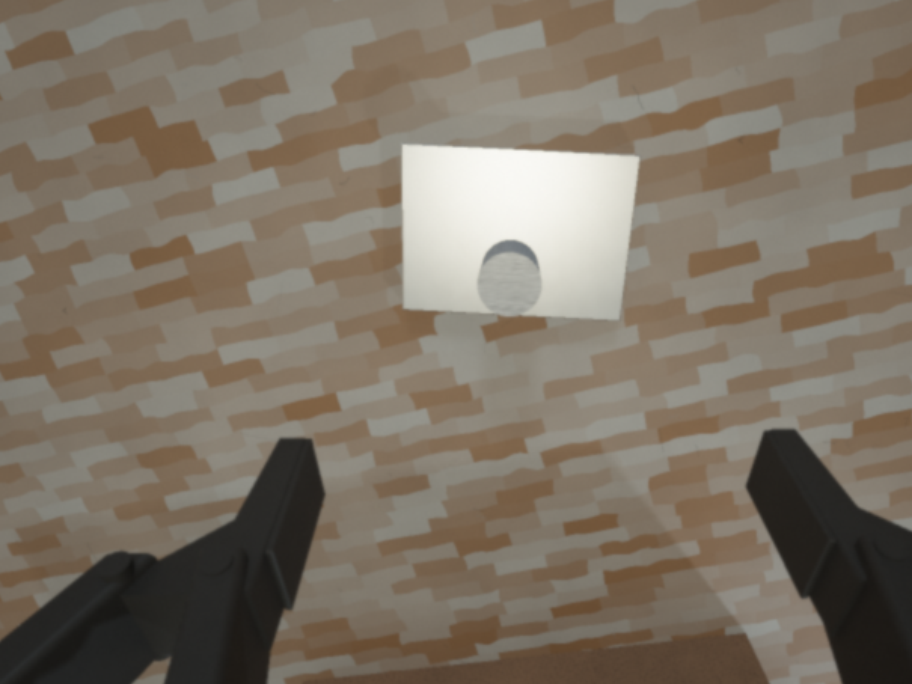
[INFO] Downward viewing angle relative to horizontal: 71°
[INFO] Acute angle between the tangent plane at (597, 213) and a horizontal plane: 0°
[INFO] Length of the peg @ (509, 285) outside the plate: 3 cm
